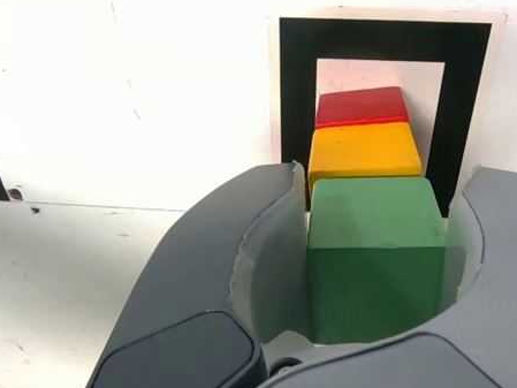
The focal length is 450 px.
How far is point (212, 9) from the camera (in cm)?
20.6
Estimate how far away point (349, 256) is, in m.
0.122
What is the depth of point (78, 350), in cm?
34.6
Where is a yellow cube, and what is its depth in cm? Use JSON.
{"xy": [373, 150], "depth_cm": 17.1}
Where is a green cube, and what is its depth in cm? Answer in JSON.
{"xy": [377, 272], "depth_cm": 12.2}
